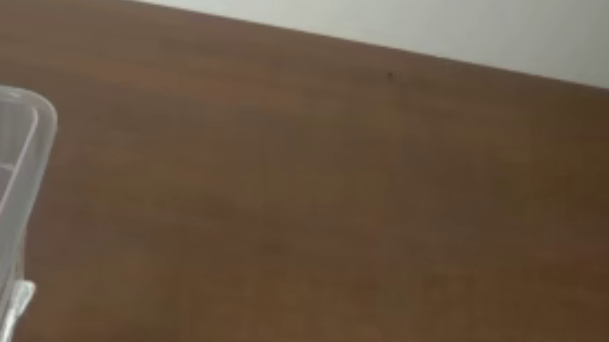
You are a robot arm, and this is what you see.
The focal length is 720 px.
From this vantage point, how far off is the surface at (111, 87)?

around 477 millimeters

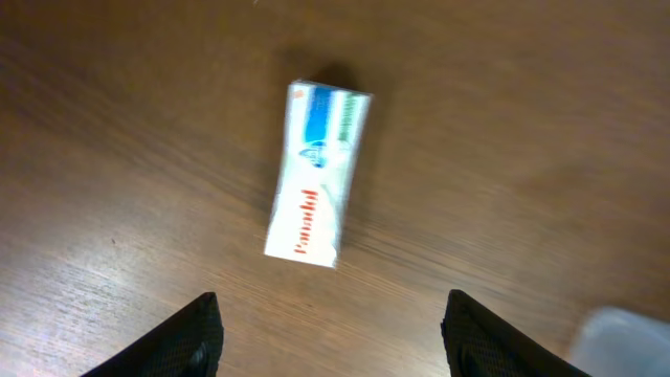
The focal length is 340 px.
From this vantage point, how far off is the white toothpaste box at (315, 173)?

around 223 millimeters

